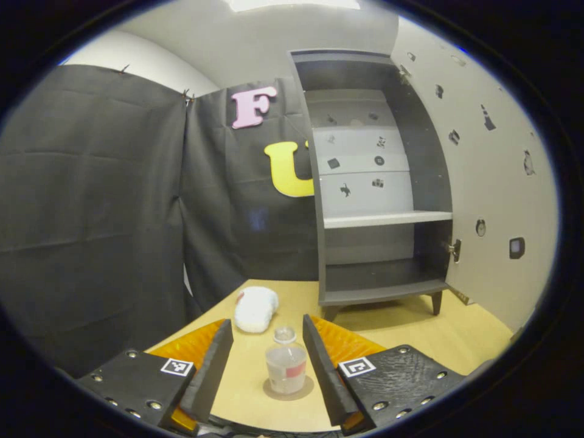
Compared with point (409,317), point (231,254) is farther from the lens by 20.5 in.
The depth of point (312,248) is 34.4 in.
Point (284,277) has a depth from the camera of 36.2 in.
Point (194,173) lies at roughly 35.8 in from the camera.
